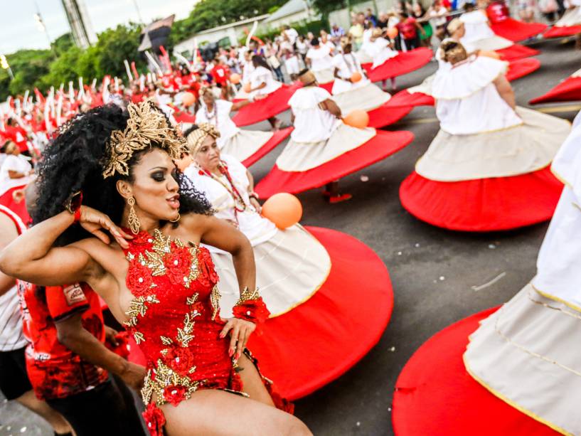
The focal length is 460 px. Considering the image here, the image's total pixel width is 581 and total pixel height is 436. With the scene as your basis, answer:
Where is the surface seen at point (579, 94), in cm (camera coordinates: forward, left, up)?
(613, -387, 166)

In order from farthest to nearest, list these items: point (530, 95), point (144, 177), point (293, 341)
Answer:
point (530, 95) → point (293, 341) → point (144, 177)

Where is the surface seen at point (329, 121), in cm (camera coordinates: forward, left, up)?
(706, -60, 147)

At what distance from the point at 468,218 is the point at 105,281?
407cm

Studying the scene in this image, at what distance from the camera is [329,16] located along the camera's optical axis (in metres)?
29.4

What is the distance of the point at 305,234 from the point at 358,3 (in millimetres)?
26054

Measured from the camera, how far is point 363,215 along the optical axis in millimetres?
6678

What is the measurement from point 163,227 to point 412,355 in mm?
2329

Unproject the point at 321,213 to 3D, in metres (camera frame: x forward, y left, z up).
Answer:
(7.21, -0.49, 0.07)

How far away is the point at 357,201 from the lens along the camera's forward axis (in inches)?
284

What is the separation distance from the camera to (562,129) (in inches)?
215

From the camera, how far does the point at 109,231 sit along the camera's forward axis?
2.06 m

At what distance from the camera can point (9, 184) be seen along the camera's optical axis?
8.47 metres

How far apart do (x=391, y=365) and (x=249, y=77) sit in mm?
11627

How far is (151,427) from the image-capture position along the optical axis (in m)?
1.92

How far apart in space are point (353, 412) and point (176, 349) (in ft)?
6.52

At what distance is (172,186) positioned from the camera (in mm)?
2079

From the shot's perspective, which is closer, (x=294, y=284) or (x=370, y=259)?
(x=294, y=284)

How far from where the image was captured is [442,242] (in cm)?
531

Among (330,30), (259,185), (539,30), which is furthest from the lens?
(330,30)

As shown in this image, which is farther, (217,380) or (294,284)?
(294,284)

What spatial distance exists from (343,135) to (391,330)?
365 centimetres
